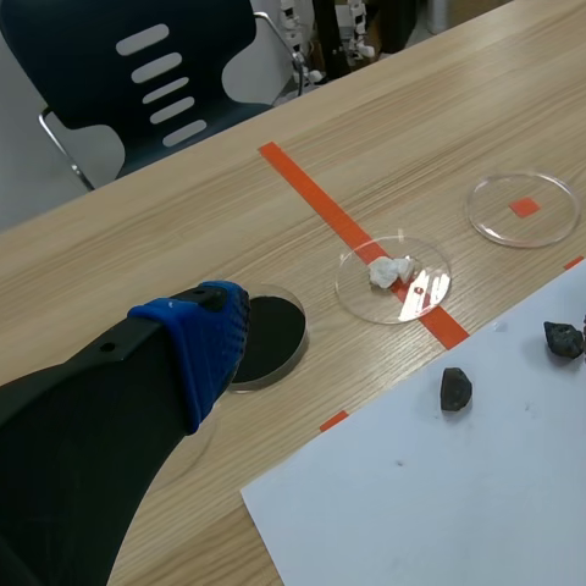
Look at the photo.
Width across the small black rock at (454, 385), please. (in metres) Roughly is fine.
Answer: 0.02
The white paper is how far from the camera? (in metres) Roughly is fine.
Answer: 0.27
